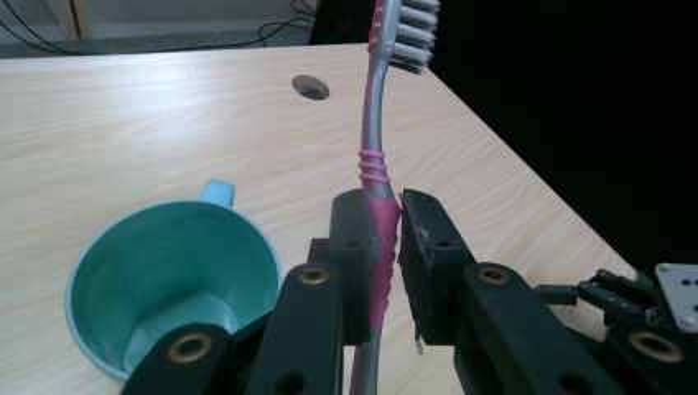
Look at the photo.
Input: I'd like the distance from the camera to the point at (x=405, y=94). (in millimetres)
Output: Around 525mm.
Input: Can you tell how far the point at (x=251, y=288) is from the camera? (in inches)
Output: Maybe 8.3in.
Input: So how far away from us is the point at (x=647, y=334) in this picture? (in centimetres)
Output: The depth is 5.7cm.
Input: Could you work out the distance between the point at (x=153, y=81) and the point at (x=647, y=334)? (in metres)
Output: 0.415m or so.
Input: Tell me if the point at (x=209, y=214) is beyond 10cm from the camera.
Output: yes
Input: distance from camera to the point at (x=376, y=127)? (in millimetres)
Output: Roughly 99mm from the viewpoint.
